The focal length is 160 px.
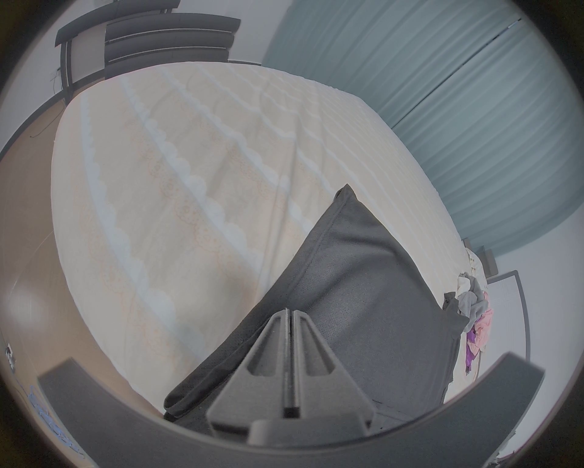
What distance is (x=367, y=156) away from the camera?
341 mm

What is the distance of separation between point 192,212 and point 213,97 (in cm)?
21.6

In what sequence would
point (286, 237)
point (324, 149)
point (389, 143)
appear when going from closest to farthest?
point (286, 237) → point (324, 149) → point (389, 143)

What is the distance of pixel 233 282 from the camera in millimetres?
115

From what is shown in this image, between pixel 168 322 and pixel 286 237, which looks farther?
pixel 286 237

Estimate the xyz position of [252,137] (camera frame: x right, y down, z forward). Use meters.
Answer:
(-0.050, -0.125, 0.182)

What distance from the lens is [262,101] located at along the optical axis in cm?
23.6

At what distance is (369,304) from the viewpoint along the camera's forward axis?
149mm

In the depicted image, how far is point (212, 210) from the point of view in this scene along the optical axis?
126 millimetres

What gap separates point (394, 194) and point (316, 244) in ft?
0.99

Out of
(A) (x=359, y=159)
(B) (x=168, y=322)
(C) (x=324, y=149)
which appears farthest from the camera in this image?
(A) (x=359, y=159)

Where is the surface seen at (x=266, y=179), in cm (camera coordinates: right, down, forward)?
(-2.6, -5.9, 16.6)

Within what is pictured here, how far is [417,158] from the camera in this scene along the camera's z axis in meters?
1.05

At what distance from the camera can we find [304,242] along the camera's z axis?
0.518ft

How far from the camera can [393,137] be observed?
0.73 meters

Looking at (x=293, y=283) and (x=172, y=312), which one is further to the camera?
(x=293, y=283)

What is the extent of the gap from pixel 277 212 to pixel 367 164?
276mm

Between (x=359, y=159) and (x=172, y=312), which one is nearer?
(x=172, y=312)

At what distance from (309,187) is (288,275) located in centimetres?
11.3

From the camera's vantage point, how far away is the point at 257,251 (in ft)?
0.44

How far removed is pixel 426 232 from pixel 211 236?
1.690ft

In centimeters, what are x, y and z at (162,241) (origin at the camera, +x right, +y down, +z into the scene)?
(-9.6, 0.5, 9.9)
